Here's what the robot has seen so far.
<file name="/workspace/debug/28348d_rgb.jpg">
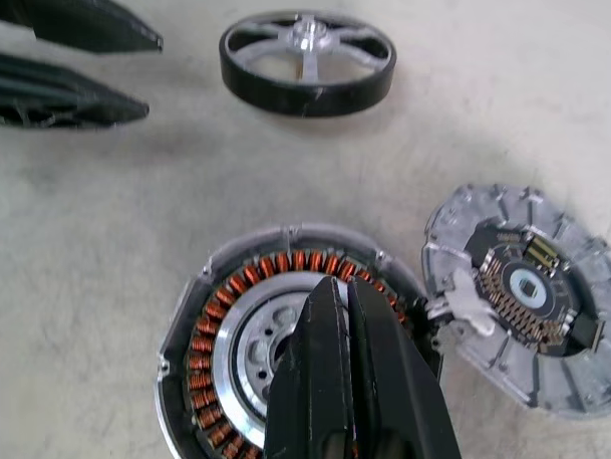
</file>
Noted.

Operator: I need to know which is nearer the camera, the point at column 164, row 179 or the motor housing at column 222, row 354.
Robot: The motor housing at column 222, row 354
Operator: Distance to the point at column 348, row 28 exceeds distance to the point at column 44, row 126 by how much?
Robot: 2.6 inches
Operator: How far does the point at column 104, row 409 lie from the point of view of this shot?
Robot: 5.3 inches
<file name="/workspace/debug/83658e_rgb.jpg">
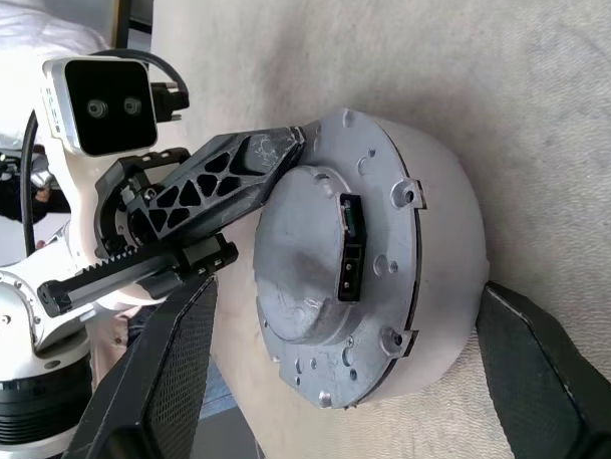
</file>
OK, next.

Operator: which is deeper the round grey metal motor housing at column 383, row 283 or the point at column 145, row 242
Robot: The point at column 145, row 242
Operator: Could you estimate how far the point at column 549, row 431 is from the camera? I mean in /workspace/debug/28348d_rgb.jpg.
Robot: 5.4 inches
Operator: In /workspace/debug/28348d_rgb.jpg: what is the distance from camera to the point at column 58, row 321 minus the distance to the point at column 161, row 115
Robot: -1.9 inches
